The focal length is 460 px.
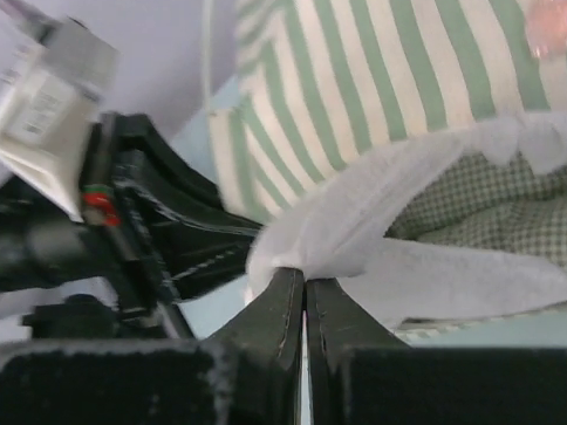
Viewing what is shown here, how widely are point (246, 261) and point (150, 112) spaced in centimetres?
47.5

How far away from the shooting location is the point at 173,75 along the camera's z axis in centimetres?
65.9

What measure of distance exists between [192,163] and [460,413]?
0.627 meters

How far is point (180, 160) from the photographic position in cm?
25.9

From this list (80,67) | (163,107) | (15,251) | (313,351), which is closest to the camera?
(313,351)

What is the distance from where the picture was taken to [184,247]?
0.254 meters

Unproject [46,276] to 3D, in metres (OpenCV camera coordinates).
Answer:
(-0.123, 0.033, 0.245)

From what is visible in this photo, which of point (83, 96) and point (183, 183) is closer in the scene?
point (83, 96)

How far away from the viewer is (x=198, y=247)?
0.256 meters

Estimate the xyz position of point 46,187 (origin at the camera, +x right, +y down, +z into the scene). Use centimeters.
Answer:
(-10.3, -1.1, 20.4)

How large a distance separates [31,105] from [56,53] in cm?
2.3

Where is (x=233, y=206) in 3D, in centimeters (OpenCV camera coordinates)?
(-2.8, -0.4, 26.7)

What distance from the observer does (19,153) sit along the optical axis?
0.192m

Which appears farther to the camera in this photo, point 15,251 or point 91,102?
point 15,251

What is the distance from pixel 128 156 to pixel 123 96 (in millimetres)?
455

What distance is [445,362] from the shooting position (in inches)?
1.26

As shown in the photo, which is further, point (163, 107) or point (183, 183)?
point (163, 107)

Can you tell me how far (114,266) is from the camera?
243mm

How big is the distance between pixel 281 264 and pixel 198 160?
0.529m

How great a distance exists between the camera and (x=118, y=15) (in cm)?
57.2

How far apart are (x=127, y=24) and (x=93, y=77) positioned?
44.5cm

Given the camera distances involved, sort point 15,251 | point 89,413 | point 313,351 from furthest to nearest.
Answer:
point 15,251 → point 313,351 → point 89,413

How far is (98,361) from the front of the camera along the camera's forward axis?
34mm
